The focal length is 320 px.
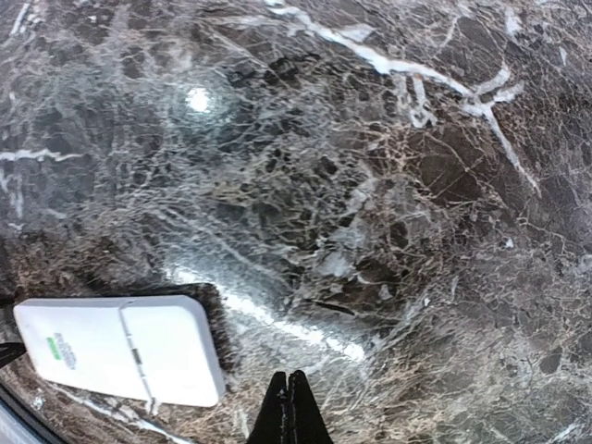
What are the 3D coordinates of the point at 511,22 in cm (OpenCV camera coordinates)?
(10.1, -9.0, 9.8)

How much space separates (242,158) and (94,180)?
0.080 metres

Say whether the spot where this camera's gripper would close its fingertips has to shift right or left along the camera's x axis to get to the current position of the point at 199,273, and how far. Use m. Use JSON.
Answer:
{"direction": "left", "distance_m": 0.040}

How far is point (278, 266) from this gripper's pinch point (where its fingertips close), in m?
0.050

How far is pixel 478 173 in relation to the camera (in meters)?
0.112

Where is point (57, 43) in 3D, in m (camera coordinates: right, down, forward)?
(-0.135, -0.106, 0.132)

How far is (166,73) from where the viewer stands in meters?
0.125

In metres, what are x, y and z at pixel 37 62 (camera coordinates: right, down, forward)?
(-0.154, -0.099, 0.136)

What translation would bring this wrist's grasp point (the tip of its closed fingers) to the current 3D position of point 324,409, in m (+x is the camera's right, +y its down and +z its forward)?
(0.018, 0.041, 0.045)

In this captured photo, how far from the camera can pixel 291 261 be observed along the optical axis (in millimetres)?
129

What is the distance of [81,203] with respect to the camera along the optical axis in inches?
5.60

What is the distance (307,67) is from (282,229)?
6.7cm

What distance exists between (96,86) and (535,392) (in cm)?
28.6

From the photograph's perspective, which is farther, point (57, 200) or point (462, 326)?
point (57, 200)

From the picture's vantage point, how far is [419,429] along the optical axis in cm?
13.3

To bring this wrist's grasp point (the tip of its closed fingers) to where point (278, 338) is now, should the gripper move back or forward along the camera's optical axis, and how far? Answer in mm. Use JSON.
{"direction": "forward", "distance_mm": 42}

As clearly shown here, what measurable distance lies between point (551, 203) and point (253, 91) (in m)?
0.140

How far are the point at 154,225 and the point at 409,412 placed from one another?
6.08 inches

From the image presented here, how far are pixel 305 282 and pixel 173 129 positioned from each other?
87mm

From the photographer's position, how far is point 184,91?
0.411ft

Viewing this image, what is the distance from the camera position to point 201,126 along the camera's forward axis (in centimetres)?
12.7

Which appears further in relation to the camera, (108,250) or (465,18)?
(108,250)

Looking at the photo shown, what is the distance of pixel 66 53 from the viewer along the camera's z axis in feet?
0.432

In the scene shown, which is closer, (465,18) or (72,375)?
(465,18)

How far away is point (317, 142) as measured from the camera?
0.396 feet
